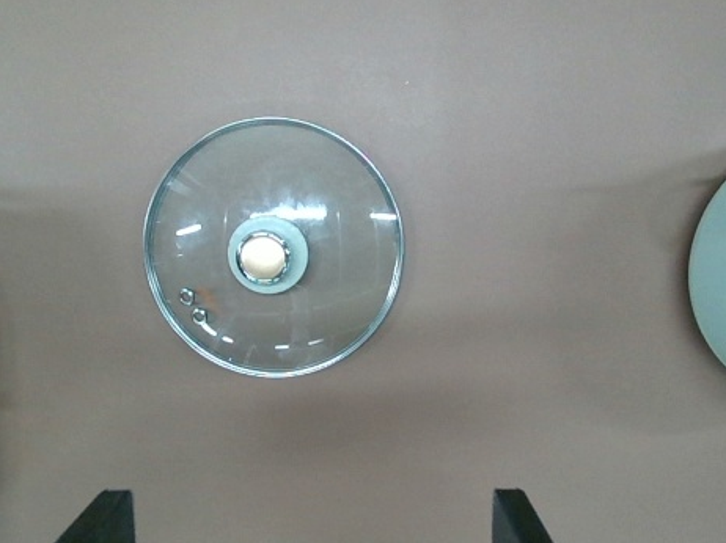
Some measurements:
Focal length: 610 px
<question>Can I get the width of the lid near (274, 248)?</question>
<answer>About 23.8 centimeters</answer>
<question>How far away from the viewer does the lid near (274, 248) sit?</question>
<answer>About 51.0 centimeters</answer>
